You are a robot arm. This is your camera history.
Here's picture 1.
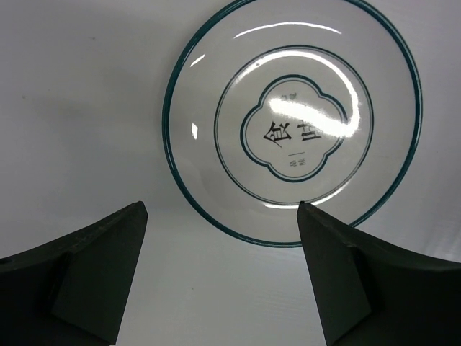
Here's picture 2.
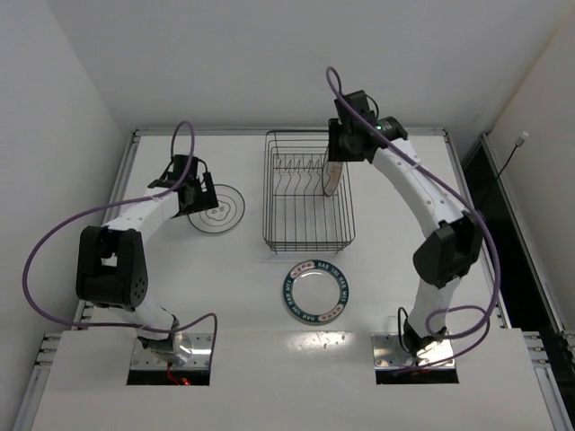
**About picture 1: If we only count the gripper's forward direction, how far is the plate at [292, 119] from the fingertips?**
8.1 cm forward.

